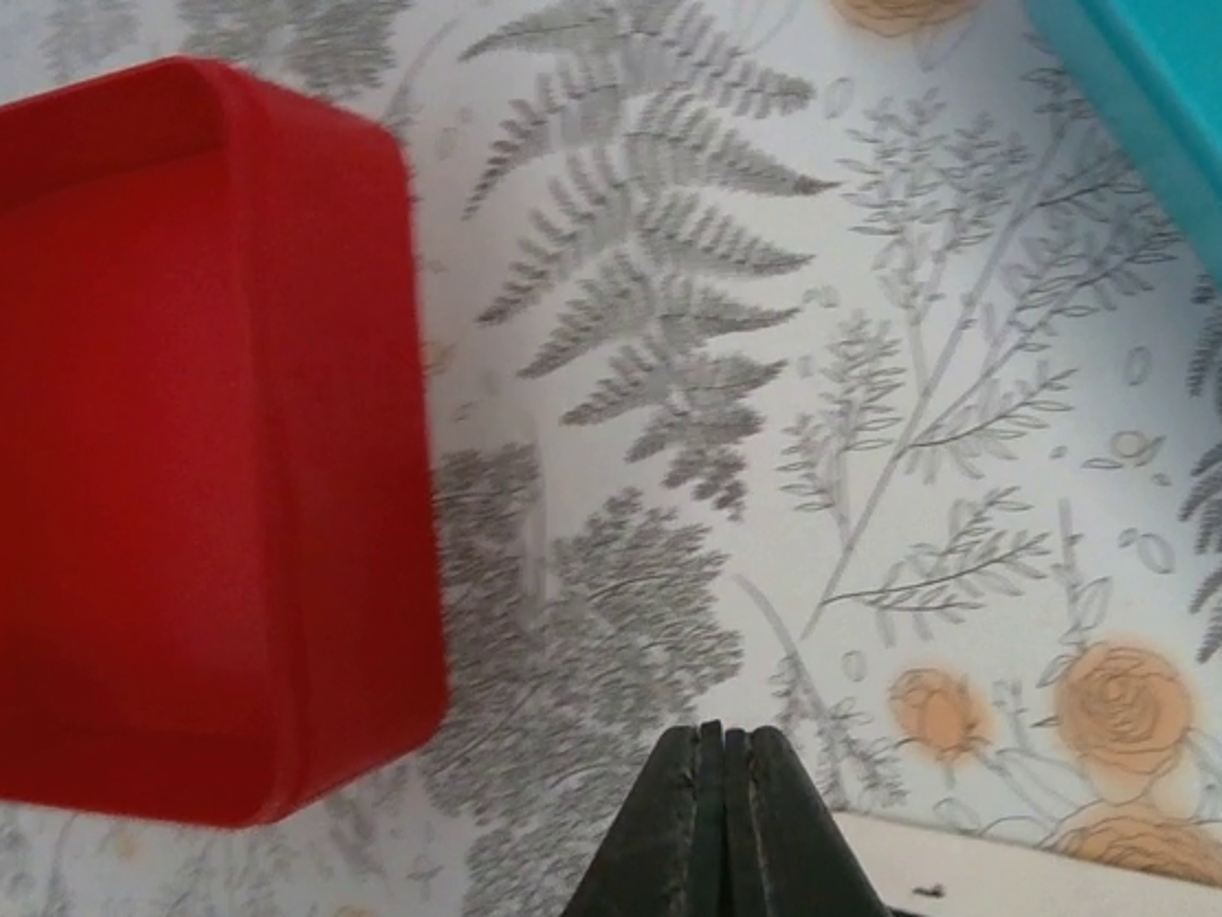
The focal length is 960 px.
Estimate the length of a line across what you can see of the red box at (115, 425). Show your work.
True span ≈ 18.5 cm
Edge pixels: (87, 82), (147, 816)
Apparent span = √((147 - 87)² + (816 - 82)²) = 736 px
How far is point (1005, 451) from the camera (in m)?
0.209
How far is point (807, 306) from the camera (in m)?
0.225
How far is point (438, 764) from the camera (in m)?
0.270
